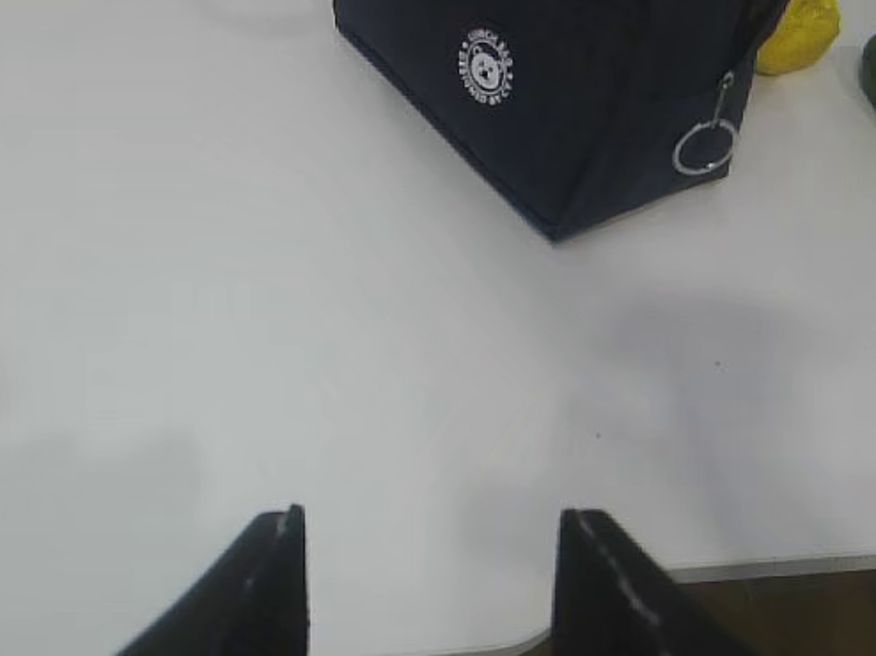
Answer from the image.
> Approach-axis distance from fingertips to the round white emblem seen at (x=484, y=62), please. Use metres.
0.312
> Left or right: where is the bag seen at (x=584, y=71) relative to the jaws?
right
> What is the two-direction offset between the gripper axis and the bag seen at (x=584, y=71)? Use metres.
right 0.064 / up 0.048
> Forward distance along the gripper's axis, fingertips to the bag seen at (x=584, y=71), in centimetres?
27.0
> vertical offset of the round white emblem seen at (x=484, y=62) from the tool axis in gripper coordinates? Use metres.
up 0.049
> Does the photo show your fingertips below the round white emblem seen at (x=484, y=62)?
yes
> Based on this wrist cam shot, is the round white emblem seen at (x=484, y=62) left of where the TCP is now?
no
